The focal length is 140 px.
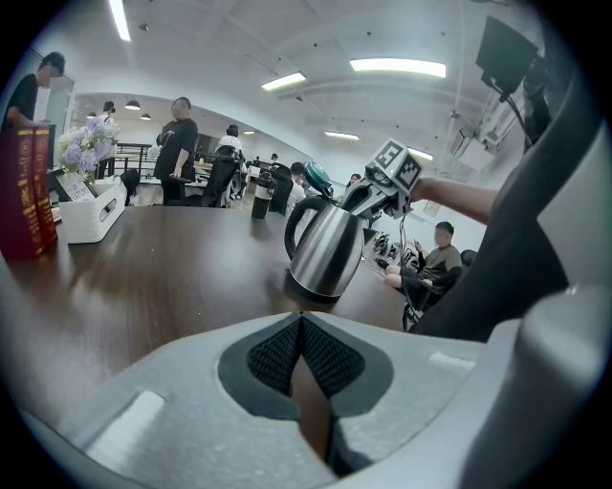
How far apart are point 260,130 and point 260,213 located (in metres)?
4.60

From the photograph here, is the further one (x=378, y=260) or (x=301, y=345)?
(x=378, y=260)

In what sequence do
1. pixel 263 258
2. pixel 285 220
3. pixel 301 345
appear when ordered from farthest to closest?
pixel 285 220 → pixel 263 258 → pixel 301 345

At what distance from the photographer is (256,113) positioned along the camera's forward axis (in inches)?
131.92

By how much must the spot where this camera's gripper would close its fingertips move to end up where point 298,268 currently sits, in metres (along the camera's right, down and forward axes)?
(-0.016, 0.007, 0.208)

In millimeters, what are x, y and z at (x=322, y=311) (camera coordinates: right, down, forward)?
(43, 147, 285)

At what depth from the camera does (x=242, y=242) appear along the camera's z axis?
1.408ft

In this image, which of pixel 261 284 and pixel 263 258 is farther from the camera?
pixel 263 258

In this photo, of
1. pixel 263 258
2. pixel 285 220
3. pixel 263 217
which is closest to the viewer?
pixel 263 258

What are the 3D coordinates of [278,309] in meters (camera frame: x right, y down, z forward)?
(-0.045, 0.128, 0.256)

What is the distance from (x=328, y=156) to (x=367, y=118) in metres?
1.98

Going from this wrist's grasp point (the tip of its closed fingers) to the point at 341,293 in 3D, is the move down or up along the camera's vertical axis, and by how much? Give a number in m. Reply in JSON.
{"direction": "down", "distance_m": 0.068}

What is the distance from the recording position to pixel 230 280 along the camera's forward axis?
0.28m

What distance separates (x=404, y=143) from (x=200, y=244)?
510.8 cm

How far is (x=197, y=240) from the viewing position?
35.1 cm

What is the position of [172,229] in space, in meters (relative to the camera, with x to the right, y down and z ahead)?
(-0.386, -0.037, 0.344)

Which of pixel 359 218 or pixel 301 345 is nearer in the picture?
pixel 301 345

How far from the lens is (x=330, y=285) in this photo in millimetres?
296

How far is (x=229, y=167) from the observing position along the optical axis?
4.290 feet

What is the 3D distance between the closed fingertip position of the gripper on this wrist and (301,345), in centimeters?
3.0

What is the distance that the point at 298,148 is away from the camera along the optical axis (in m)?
4.62

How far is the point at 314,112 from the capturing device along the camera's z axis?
359.2cm

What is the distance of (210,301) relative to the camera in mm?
215

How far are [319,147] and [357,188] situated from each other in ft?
19.29

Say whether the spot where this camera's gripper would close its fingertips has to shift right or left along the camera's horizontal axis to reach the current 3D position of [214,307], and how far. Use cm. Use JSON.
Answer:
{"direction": "left", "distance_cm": 15.5}

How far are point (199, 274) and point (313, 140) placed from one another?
5.96 meters

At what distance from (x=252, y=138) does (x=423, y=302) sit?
5.76 m
